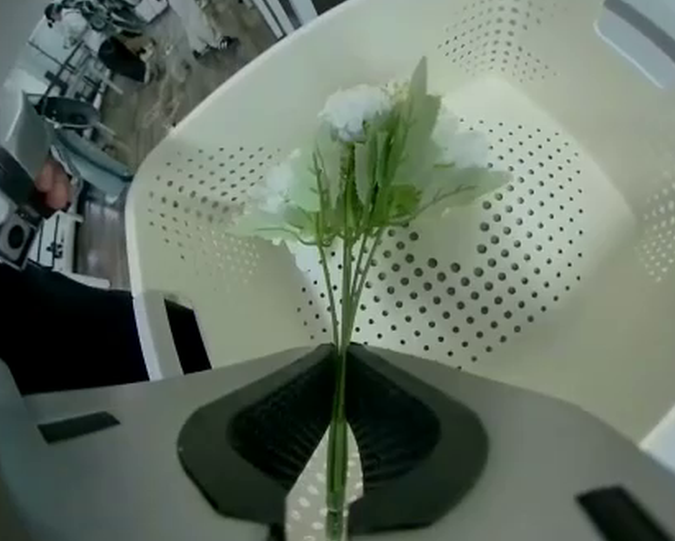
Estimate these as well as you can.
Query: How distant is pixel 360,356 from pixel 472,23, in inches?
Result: approximately 10.0 inches
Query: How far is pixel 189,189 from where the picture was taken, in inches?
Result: approximately 6.2 inches
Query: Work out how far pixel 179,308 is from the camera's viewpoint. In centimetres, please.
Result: approximately 13.7 centimetres
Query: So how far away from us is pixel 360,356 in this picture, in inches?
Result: approximately 4.1 inches
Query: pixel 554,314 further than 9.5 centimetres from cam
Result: yep
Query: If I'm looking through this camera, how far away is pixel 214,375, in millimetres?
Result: approximately 82 millimetres
